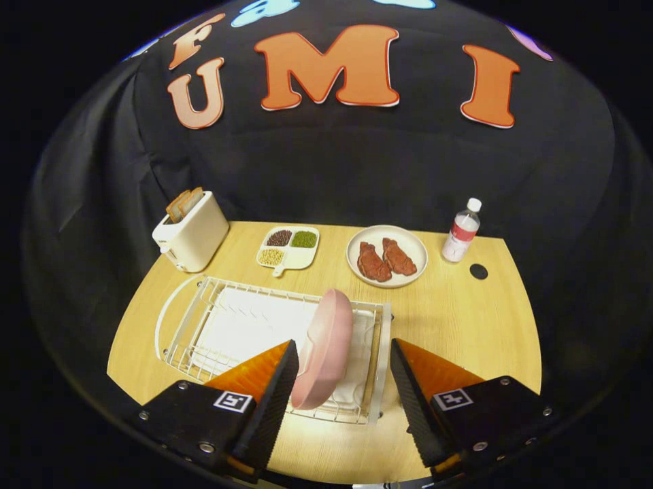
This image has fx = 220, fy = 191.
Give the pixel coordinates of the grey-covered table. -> No grey-covered table in view, so I can't say.
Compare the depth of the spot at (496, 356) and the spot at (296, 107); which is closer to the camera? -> The spot at (496, 356)
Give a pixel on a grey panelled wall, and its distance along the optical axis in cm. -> I don't see any grey panelled wall in this image.
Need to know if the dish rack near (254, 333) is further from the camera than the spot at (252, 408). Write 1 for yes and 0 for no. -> 1
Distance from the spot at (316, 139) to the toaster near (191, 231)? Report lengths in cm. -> Around 40.6 centimeters
